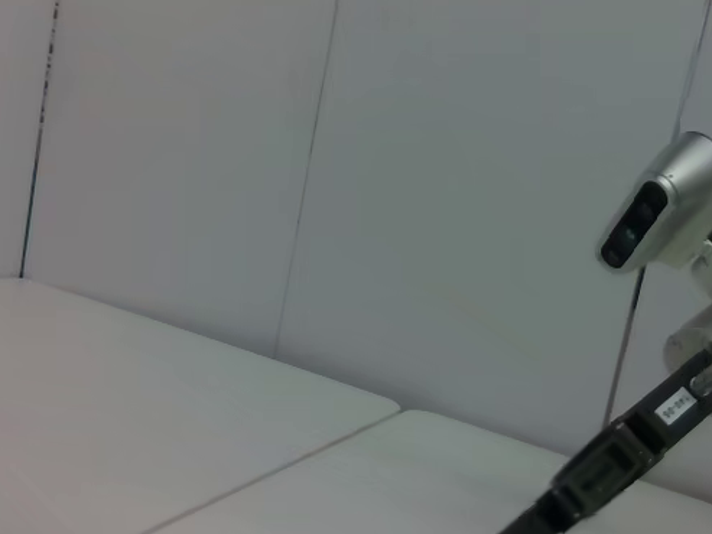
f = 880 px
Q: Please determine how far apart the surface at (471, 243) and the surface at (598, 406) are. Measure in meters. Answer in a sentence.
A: The actual distance between the surface at (471, 243) and the surface at (598, 406) is close to 0.212 m.
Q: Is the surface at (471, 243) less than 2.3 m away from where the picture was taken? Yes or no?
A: Yes
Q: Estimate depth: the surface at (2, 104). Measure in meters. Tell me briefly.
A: The surface at (2, 104) is at a depth of 1.105 m.
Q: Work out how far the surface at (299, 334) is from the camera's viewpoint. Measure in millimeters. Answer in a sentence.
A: Measured from the camera, the surface at (299, 334) is 1046 mm away.
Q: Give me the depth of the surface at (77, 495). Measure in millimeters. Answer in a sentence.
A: The range from the camera to the surface at (77, 495) is 605 mm.
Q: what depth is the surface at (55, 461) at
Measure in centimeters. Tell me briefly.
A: The surface at (55, 461) sits 65.4 cm from the camera.
